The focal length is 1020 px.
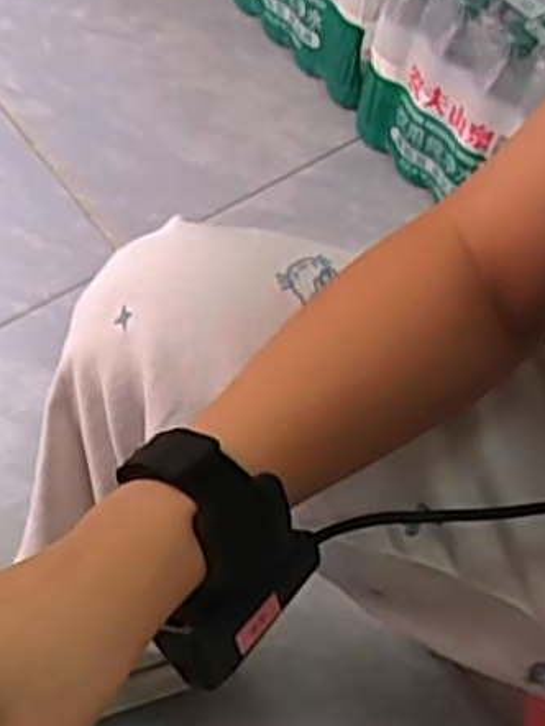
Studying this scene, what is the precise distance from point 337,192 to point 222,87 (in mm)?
208

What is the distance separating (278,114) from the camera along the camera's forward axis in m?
1.172

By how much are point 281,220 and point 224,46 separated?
269mm

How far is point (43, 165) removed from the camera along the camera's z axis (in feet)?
3.626

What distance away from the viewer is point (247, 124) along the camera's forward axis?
1157 mm

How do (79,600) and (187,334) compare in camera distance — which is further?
(187,334)

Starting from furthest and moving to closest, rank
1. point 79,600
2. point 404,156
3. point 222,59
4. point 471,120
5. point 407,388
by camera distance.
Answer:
point 222,59, point 404,156, point 471,120, point 407,388, point 79,600

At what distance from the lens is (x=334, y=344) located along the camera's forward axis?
383 millimetres

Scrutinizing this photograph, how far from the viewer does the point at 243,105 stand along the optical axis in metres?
1.176

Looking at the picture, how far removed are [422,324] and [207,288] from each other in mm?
99

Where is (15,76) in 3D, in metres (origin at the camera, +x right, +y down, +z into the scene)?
(-0.300, -0.334, 1.180)

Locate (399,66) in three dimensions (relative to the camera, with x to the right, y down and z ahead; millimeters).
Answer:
(126, -295, 1034)

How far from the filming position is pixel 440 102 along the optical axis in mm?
1007

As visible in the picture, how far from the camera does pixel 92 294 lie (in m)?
0.461

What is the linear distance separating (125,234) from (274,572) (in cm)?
73.3

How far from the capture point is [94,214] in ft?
3.502

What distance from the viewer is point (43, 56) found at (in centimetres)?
119.3

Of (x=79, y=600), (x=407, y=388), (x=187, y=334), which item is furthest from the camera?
(x=187, y=334)

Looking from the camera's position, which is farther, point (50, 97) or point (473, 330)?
point (50, 97)

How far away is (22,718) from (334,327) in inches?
7.01

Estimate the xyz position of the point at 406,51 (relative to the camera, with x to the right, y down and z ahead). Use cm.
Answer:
(13.0, -30.5, 101.7)

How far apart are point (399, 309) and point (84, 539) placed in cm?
14.5
